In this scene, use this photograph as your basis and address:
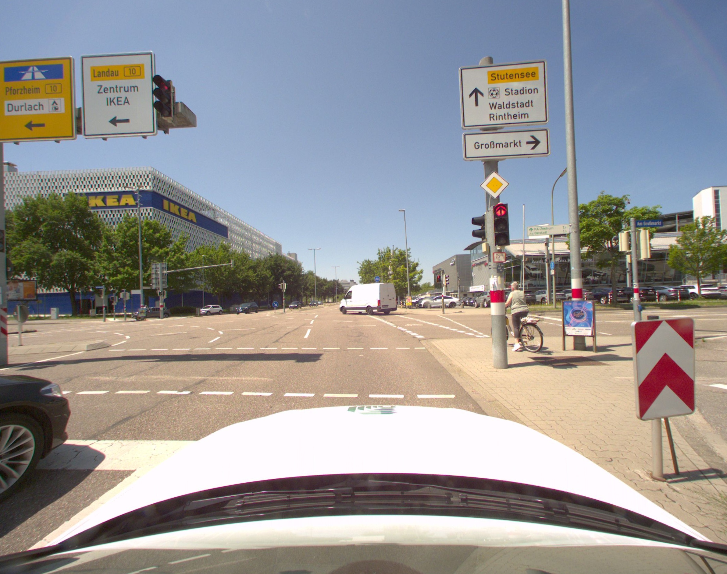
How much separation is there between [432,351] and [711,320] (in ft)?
44.7

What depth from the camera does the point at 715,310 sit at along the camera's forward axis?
53.4 feet

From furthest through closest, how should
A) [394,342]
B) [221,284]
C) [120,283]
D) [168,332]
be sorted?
[221,284]
[120,283]
[168,332]
[394,342]

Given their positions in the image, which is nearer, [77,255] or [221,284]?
[77,255]

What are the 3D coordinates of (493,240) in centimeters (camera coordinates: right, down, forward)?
(2283, -803, 5170)

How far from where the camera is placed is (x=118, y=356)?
320 inches

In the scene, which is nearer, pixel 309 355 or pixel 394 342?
pixel 309 355

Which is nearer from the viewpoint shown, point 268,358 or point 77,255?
point 268,358

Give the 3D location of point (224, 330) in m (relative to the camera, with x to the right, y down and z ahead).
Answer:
(-6.82, 2.12, 14.68)

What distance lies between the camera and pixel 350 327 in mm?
14025

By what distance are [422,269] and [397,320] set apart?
1643cm

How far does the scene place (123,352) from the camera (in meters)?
8.76

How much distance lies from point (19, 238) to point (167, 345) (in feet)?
184

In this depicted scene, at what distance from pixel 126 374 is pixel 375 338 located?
22.2 feet

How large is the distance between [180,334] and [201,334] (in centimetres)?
117

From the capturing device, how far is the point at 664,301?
23421 millimetres

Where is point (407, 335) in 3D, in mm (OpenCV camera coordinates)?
(1680, 1797, 11087)

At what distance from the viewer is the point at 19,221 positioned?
143 feet

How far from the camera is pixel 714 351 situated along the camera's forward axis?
6617mm

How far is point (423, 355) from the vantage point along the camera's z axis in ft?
23.9

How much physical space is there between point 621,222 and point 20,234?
7328cm

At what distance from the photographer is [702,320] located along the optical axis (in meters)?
12.4

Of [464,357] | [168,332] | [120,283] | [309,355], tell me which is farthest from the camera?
[120,283]
